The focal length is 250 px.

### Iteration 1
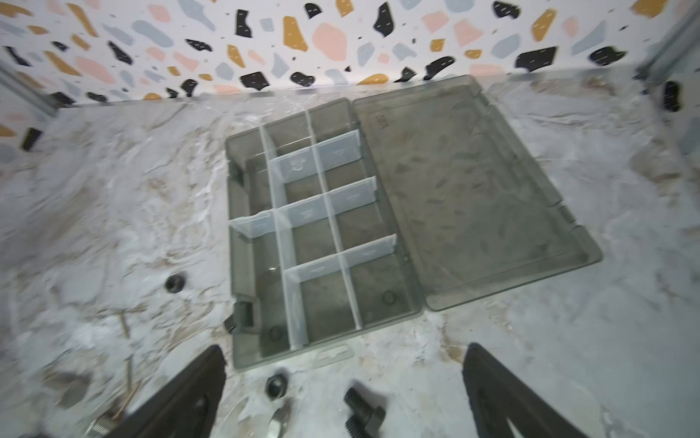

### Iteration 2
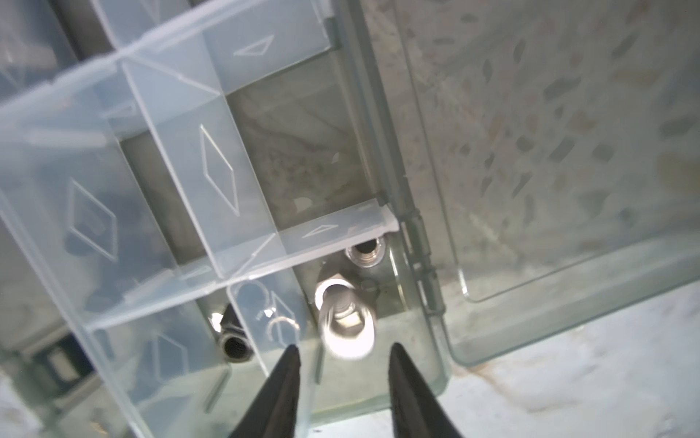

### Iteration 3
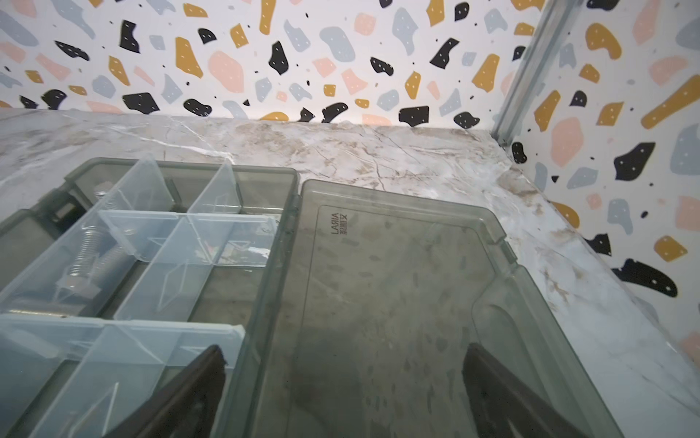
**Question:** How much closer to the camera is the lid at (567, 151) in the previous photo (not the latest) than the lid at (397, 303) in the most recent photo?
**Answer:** 0.07 metres

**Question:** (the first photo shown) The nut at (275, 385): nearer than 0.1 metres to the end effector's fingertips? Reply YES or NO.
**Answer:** NO

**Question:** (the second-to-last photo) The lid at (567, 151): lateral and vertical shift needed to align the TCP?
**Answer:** Right: 0.11 metres; up: 0.06 metres

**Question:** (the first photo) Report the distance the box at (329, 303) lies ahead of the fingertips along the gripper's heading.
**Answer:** 0.16 metres

